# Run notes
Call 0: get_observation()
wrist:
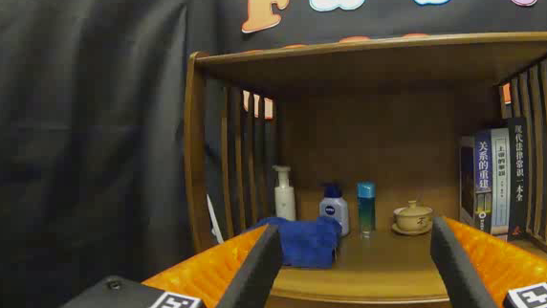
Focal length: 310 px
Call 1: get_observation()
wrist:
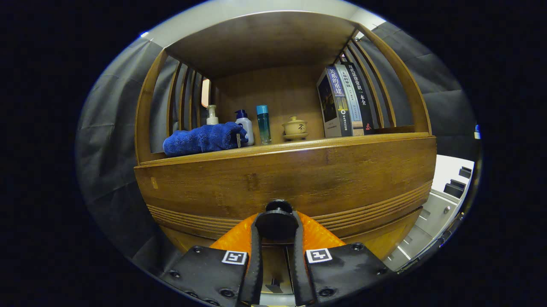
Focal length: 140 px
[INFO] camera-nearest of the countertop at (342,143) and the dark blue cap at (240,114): the countertop
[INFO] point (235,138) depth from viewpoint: 29.4 centimeters
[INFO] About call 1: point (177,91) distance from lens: 29.2 centimeters
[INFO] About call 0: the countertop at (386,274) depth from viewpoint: 45.9 centimeters
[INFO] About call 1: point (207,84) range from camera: 47.9 centimeters
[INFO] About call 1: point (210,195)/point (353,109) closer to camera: point (210,195)
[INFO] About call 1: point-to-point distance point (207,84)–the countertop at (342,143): 61.8 centimeters
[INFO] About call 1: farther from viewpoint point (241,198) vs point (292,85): point (292,85)
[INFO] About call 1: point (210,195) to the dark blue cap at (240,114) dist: 36.4 centimeters
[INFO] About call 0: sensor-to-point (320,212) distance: 71.3 centimeters
